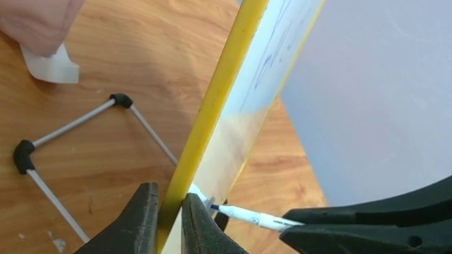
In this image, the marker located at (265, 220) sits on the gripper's right.
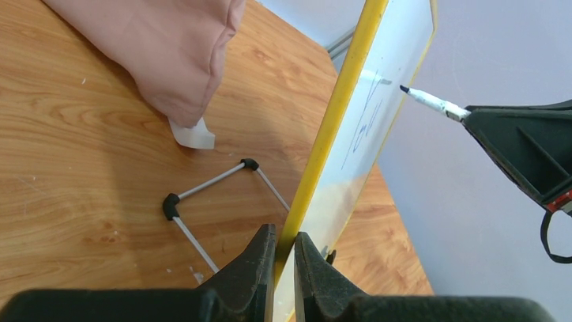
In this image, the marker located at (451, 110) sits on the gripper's right.
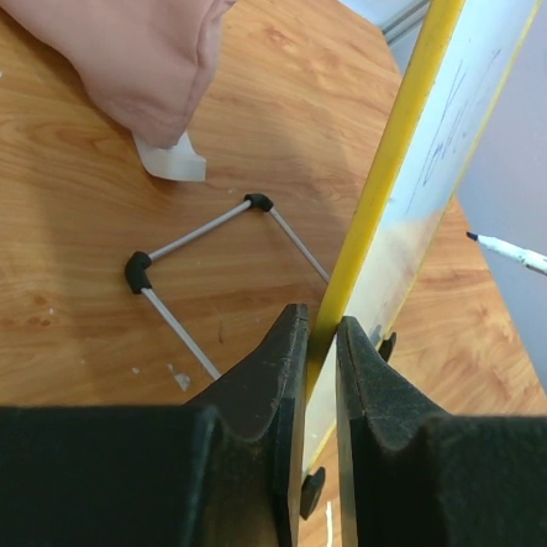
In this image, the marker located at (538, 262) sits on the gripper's right.
